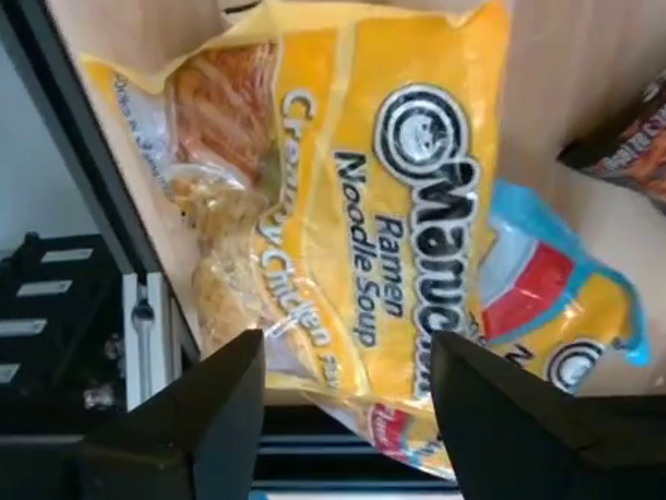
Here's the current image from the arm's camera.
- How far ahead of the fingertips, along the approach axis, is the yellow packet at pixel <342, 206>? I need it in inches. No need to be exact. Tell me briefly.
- 1 inch or so.
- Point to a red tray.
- The camera can't see the red tray from here.
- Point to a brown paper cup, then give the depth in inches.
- No brown paper cup in view, so I can't say.
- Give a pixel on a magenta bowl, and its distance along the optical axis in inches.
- I'd need a view that shows the magenta bowl, and this one doesn't.
